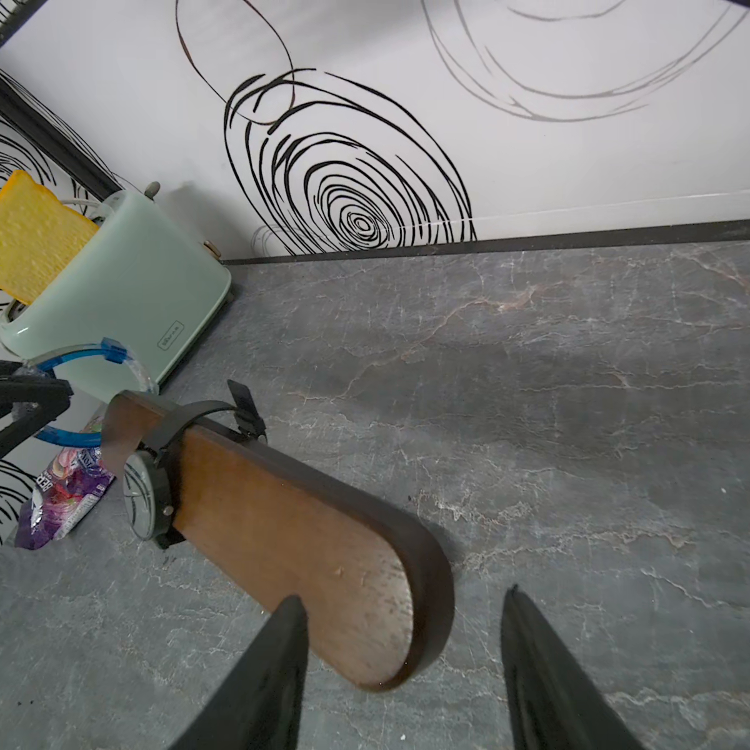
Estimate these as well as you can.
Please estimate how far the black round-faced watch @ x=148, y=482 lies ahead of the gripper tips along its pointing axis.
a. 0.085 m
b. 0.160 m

a.

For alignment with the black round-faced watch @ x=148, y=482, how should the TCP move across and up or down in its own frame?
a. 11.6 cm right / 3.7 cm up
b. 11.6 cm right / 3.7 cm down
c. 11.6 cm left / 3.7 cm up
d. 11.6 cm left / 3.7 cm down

d.

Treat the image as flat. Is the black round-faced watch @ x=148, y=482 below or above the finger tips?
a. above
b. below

a.

